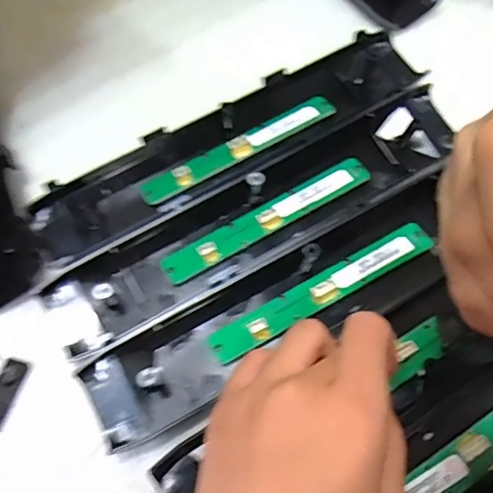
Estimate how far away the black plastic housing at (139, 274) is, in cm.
30.9
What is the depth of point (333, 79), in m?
0.326
